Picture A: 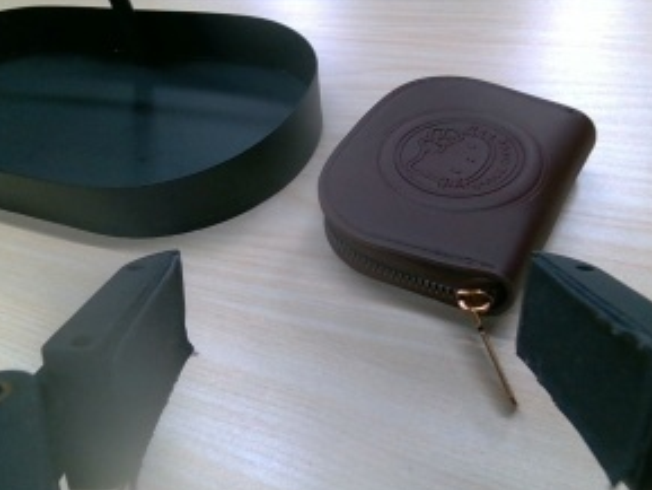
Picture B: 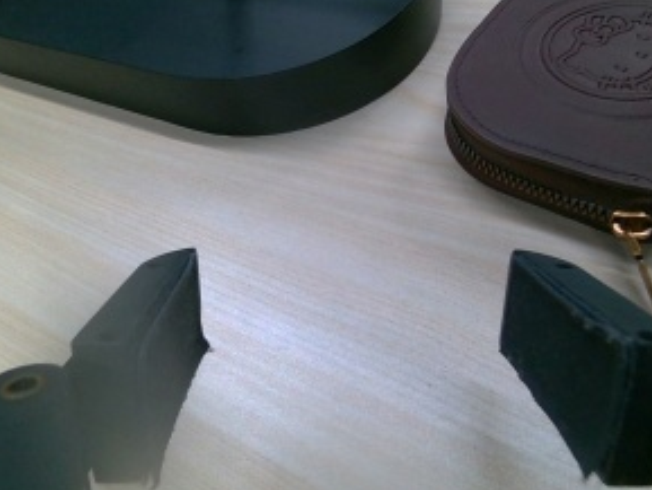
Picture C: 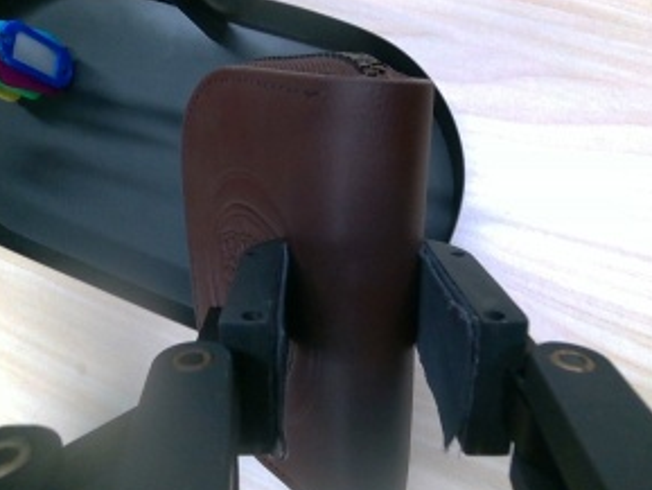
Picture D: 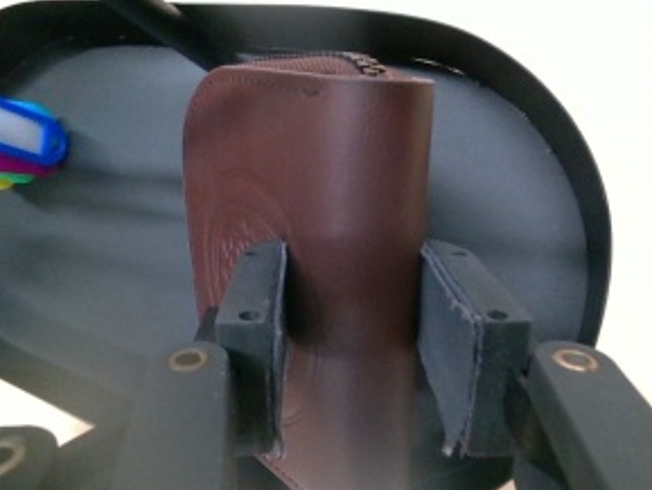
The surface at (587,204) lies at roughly 5.6 inches from the camera.
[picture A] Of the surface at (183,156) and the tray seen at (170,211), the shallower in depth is the tray seen at (170,211).
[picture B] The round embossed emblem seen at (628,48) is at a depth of 6.2 inches.
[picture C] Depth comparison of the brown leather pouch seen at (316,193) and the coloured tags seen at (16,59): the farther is the coloured tags.
